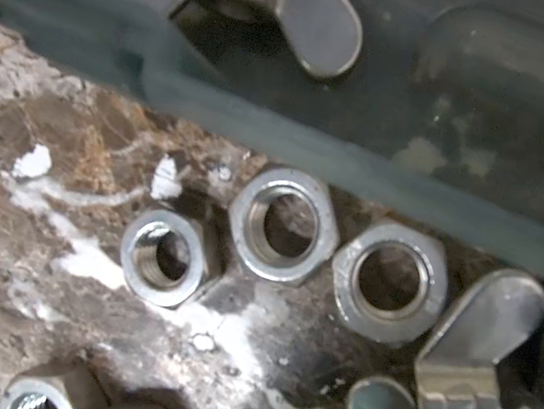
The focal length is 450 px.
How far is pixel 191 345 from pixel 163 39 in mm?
74

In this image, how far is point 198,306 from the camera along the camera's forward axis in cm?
11.6

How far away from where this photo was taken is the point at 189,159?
0.386ft

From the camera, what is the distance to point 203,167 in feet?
0.382

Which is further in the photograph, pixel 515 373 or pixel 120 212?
pixel 120 212

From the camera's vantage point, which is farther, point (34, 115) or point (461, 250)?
point (34, 115)

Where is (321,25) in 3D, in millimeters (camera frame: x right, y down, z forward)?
(11, -34, 99)

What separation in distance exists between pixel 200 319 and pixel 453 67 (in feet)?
0.269

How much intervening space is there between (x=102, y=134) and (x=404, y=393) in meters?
0.096

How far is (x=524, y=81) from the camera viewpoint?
9.7 cm

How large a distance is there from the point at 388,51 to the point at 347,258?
0.045m

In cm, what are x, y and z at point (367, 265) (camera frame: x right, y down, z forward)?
(2.3, 1.4, 10.4)

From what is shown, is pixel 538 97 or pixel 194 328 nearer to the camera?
pixel 538 97

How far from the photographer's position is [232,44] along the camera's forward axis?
115 millimetres

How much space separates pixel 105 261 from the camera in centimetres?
12.3

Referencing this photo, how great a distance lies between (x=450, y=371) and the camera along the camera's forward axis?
0.085 meters

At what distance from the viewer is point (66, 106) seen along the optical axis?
128mm

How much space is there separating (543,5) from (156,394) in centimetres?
12.5

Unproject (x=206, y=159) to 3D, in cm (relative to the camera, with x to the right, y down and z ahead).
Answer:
(-1.6, -1.0, 11.6)

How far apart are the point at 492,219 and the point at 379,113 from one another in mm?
55

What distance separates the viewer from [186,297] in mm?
106
